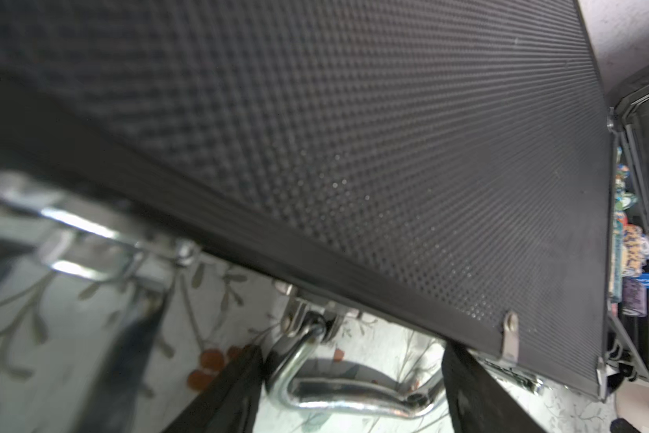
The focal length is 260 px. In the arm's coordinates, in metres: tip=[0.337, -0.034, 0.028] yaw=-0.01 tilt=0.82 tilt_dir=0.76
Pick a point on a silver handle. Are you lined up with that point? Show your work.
Silver handle: at (351, 399)
Where the gripper would land, going straight down: (331, 339)
Error right in the image ~ 0.011 m
Error up in the image ~ -0.026 m
Image right, in the arm's axes = (cos(yaw), sin(yaw)) = (cos(-0.01), sin(-0.01)) = (1.000, -0.010)
Image up, in the arm's axes = (-sin(yaw), cos(yaw)) = (0.010, 1.000)
Move = error right * image right + error up * image up = 0.011 * (1.000, -0.010) + (-0.026) * (0.010, 1.000) = (0.011, -0.026) m
New position = tip + move = (0.337, -0.034) + (0.011, -0.026) = (0.348, -0.060) m
Length of the move = sqrt(0.011**2 + (-0.026)**2) = 0.028 m
Lined up (within 0.02 m)? 0.028 >= 0.02, so no
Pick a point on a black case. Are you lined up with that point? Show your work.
Black case: at (368, 137)
Where the gripper would land, going straight down: (331, 339)
Error right in the image ~ -0.023 m, ignoring height (the point only appears right of the landing spot because of the viewpoint)
Error up in the image ~ 0.063 m
Image right, in the arm's axes = (cos(yaw), sin(yaw)) = (cos(-0.01), sin(-0.01)) = (1.000, -0.010)
Image up, in the arm's axes = (-sin(yaw), cos(yaw)) = (0.010, 1.000)
Move = error right * image right + error up * image up = -0.023 * (1.000, -0.010) + 0.063 * (0.010, 1.000) = (-0.022, 0.063) m
New position = tip + move = (0.337, -0.034) + (-0.022, 0.063) = (0.315, 0.029) m
Length of the move = sqrt((-0.022)**2 + 0.063**2) = 0.067 m
Lined up (within 0.02 m)? 0.067 >= 0.02, so no
